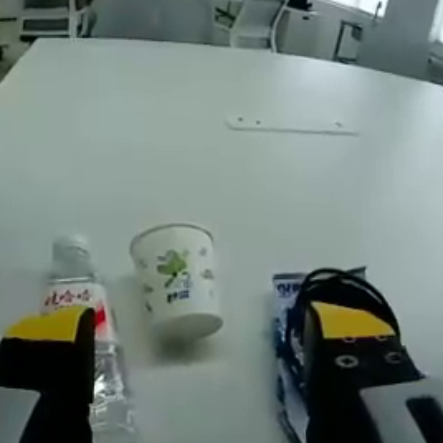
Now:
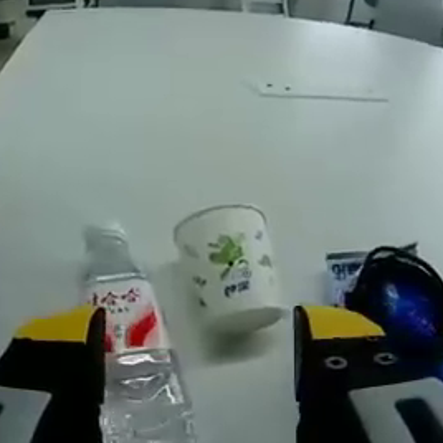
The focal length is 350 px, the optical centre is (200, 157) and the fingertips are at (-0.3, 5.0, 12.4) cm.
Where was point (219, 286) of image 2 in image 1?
[162, 294]
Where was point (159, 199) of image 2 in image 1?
[124, 215]
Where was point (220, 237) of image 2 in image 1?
[168, 251]
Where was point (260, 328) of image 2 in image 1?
[203, 335]
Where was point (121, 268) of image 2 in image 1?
[80, 274]
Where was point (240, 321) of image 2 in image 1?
[182, 326]
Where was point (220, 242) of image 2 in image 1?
[167, 255]
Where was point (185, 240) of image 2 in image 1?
[140, 254]
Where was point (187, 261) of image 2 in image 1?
[140, 273]
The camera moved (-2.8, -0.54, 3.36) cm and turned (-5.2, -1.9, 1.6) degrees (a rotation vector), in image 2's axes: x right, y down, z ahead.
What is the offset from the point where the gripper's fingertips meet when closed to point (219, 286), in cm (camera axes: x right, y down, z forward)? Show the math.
In image 1: (162, 294)
Lens distortion: too large to triangulate
Depth by eye ≈ 21.0 cm
Right of the camera ≈ 1.2 cm
Down from the camera ≈ 8.1 cm
Offset = (right, down, depth) − fingertips = (1.2, 8.1, 21.0) − (-0.3, 5.0, 12.4) = (1.5, 3.1, 8.6) cm
Between the fingers? no
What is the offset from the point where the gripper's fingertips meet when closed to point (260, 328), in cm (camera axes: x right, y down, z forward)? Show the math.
In image 1: (203, 335)
Lens distortion: too large to triangulate
Depth by eye ≈ 22.0 cm
Right of the camera ≈ 4.1 cm
Down from the camera ≈ 11.8 cm
Offset = (right, down, depth) − fingertips = (4.1, 11.8, 22.0) − (-0.3, 5.0, 12.4) = (4.4, 6.8, 9.6) cm
Between the fingers? no
